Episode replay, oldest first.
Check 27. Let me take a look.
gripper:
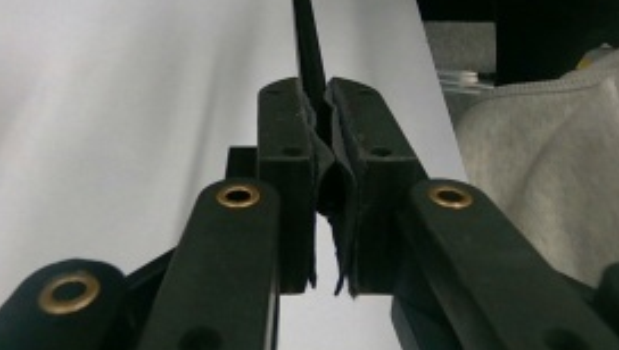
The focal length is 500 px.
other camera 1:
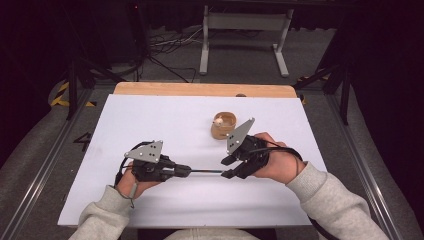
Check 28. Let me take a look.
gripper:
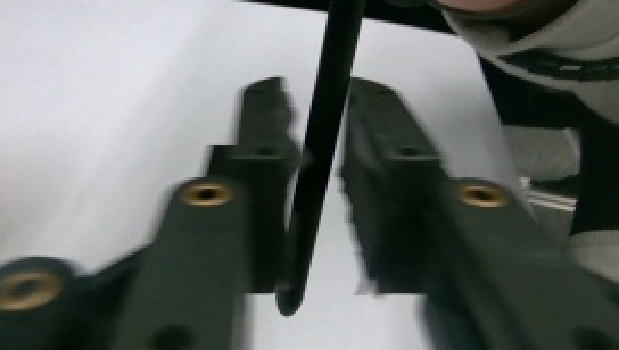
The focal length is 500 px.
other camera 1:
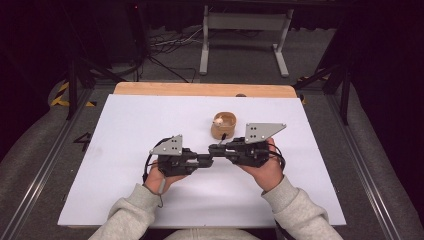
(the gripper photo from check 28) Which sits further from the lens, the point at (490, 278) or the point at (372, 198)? The point at (372, 198) is farther.
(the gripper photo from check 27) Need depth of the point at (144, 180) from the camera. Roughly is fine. About 25 cm from the camera.
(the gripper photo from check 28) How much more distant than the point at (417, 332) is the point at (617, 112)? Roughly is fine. Close to 8 cm.
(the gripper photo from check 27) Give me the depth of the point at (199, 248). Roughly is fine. Depth: 7 cm.
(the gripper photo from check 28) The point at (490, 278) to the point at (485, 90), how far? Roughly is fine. I get 38 cm.
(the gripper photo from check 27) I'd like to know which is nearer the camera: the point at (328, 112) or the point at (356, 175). The point at (356, 175) is in front.
